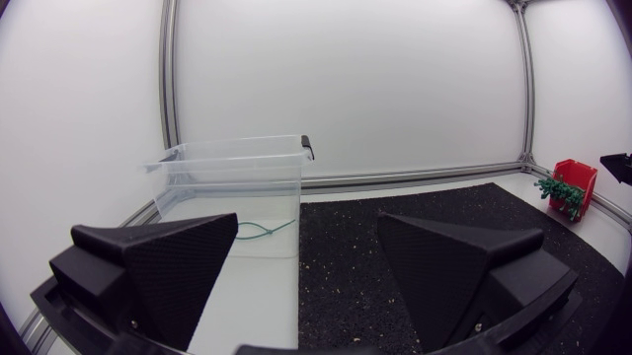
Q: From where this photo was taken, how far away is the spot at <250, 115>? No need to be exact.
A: Approximately 23 in.
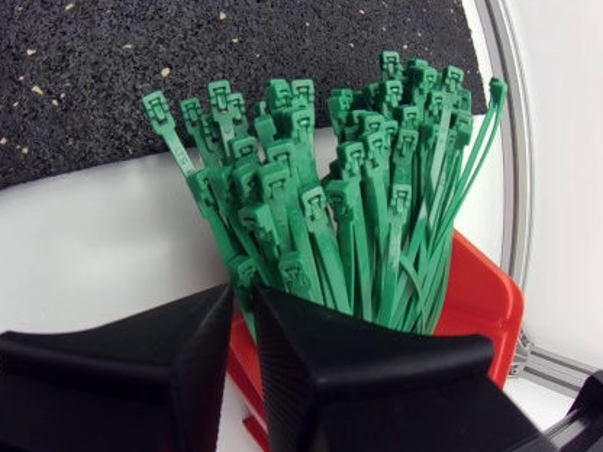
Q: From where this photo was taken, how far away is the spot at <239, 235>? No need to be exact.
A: Approximately 4 in.
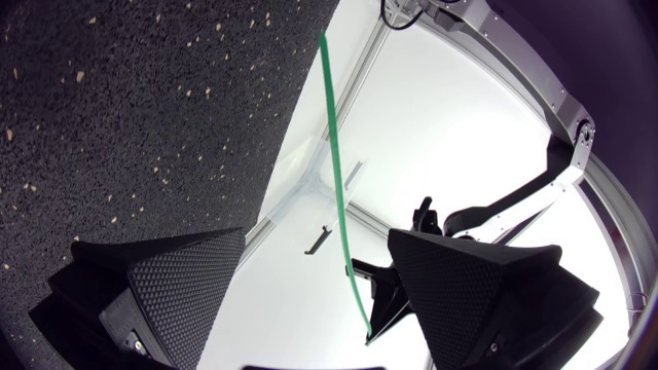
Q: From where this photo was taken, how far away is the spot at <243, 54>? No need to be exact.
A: Approximately 7 in.
